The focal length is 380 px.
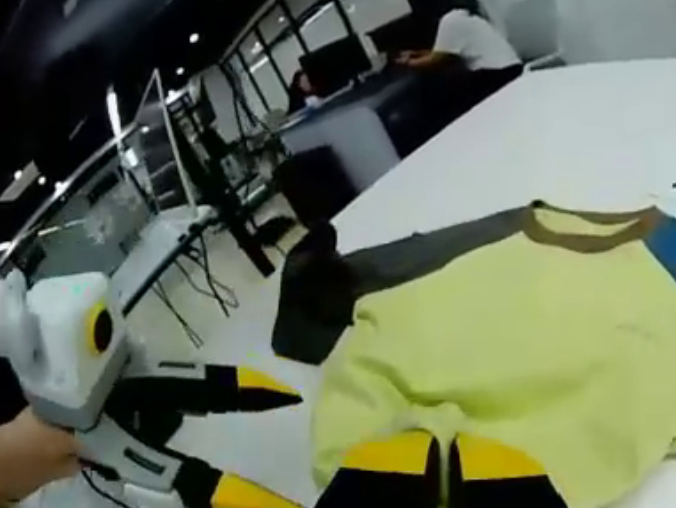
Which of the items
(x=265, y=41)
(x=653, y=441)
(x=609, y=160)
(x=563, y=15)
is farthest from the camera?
(x=265, y=41)

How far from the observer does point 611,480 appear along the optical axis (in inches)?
4.71

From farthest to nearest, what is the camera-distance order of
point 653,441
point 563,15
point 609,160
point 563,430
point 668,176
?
point 563,15 → point 609,160 → point 668,176 → point 563,430 → point 653,441

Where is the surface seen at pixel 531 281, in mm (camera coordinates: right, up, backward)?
(151, -22, -266)

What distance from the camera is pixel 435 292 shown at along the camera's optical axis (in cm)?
32.3

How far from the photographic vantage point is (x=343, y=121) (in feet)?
7.08

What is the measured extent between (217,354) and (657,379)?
0.48m

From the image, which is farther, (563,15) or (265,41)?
(265,41)

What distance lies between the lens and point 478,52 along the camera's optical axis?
1.68m

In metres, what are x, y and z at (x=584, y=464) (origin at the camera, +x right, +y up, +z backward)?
(0.116, -0.108, -0.135)

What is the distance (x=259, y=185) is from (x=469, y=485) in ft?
14.18

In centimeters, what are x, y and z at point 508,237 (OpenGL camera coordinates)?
(15.8, 1.6, -32.5)

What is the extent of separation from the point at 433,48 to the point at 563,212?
6.111ft

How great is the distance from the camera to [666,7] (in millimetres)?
1182

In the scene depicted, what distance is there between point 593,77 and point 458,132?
1.113 ft

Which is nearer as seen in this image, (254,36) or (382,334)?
(382,334)

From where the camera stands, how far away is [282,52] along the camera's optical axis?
4660 mm

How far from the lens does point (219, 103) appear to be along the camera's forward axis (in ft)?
18.09

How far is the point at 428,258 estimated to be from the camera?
376mm

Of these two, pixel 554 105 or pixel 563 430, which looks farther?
pixel 554 105

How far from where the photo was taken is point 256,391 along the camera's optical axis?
23.4 cm

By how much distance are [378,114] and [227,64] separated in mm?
4791

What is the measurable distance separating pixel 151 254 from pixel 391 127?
5.479ft
